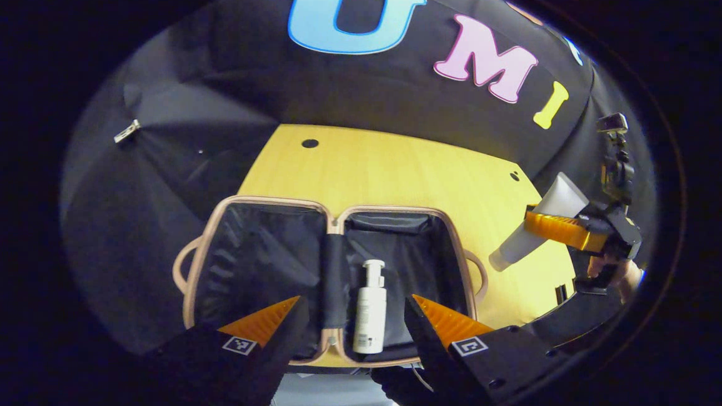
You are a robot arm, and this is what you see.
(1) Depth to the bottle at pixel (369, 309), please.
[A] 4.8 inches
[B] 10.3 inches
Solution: B
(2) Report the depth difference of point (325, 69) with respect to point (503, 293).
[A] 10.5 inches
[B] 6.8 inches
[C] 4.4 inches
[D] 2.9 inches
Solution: D
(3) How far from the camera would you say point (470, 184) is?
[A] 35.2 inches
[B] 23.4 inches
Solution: B
